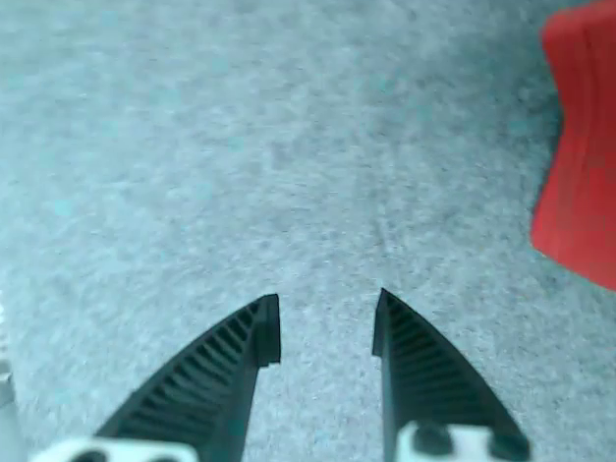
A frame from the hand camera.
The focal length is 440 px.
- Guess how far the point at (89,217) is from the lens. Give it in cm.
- Depth: 36.9 cm.
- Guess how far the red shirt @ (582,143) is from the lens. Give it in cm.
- Depth: 24.0 cm.
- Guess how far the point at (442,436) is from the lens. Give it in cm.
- Depth: 7.5 cm.
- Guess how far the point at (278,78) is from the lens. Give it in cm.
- Depth: 29.9 cm.
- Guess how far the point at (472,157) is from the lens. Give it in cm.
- Depth: 26.2 cm.
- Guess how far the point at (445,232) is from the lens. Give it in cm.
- Depth: 27.2 cm.
